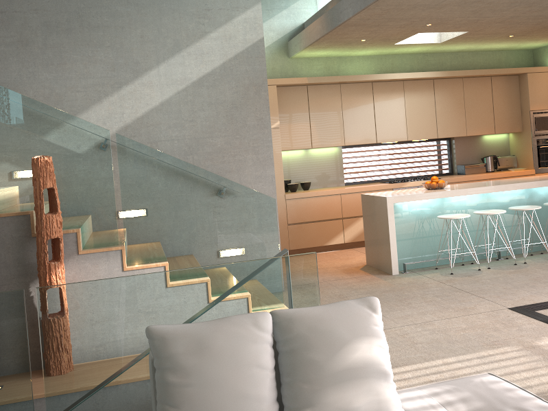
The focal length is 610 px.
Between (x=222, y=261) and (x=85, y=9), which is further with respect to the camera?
(x=85, y=9)

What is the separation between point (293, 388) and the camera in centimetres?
239

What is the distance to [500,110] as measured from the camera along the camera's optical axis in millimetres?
9705

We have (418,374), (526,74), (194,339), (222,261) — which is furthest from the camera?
(526,74)

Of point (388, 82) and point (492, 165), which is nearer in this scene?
point (388, 82)

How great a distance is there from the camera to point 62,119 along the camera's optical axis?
4806mm

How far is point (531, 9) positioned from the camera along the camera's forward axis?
22.4 ft

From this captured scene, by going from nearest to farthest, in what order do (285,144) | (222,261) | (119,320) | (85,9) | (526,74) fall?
(119,320) → (222,261) → (85,9) → (285,144) → (526,74)

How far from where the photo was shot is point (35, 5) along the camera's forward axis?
233 inches

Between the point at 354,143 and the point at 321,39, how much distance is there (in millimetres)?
1921

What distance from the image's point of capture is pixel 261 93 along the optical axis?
6.49 metres

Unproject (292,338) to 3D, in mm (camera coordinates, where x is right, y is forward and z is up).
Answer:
(74, 2434, -521)

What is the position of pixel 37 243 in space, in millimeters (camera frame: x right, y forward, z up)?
(-1742, 4595, -277)

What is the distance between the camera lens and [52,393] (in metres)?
2.87

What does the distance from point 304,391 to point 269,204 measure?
2945 mm

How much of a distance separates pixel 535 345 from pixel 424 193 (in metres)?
2.94

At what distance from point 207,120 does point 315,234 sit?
3.11m

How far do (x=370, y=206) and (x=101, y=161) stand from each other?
11.8 feet

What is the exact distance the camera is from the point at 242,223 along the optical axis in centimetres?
518

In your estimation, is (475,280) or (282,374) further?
(475,280)

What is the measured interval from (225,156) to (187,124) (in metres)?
0.52

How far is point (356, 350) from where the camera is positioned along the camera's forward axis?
2430mm

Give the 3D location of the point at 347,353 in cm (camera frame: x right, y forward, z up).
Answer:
(29, 242, -58)
